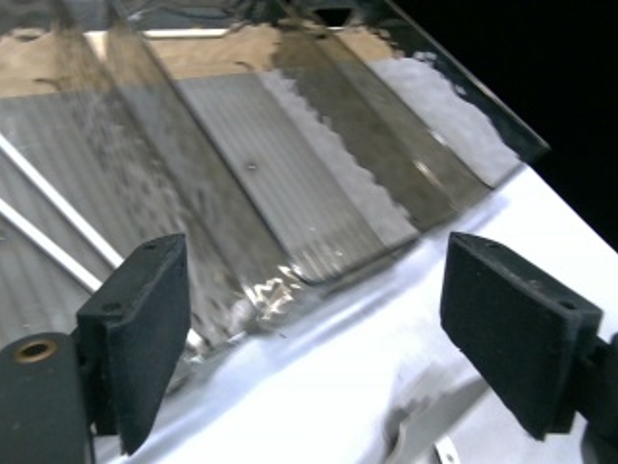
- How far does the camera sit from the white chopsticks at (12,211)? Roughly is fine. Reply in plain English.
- Estimated at 24 centimeters.
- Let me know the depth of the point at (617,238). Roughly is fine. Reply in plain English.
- I'd say 87 centimeters.
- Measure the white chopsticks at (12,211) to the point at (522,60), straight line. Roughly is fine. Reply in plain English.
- Estimated: 98 centimeters.
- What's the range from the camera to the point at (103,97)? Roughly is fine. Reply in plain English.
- Its depth is about 25 centimeters.
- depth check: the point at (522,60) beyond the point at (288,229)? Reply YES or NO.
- YES
